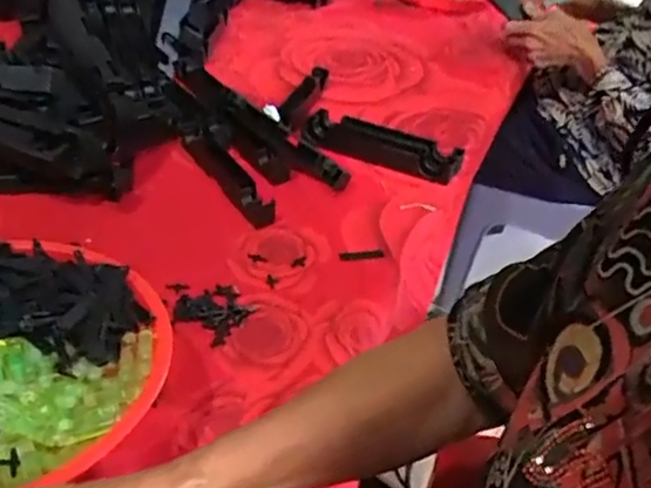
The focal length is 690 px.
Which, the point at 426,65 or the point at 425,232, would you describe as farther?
the point at 426,65

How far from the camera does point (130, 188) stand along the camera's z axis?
2.509ft

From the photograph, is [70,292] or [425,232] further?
[425,232]

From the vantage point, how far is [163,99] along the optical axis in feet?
3.024

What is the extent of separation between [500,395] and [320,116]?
55.8cm

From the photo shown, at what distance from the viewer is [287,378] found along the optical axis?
0.564 m

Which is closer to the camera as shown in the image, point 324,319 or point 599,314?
point 599,314

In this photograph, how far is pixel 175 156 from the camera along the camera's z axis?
84.5 centimetres

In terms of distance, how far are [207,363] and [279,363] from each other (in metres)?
0.060

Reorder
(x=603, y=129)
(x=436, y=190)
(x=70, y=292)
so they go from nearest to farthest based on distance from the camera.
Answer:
(x=70, y=292) → (x=436, y=190) → (x=603, y=129)

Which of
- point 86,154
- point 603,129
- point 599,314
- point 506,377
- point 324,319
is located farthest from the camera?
point 603,129

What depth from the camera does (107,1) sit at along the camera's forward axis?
961mm

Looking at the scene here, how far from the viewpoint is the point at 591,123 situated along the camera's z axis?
3.498 feet

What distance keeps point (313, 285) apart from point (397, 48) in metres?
0.601

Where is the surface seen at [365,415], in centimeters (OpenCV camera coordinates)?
(2.3, 9.9, 39.8)

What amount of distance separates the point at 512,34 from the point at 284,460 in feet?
2.858

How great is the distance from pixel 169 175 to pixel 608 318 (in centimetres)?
62.5

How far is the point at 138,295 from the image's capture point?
0.511 m

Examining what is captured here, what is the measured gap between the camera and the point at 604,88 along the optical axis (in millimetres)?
1005

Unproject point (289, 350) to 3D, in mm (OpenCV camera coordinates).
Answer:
(-31, 91, 586)

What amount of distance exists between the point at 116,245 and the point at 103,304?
0.887ft

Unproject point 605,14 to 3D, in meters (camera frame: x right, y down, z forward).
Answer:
(0.497, -0.406, 1.215)

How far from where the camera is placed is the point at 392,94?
102.6cm
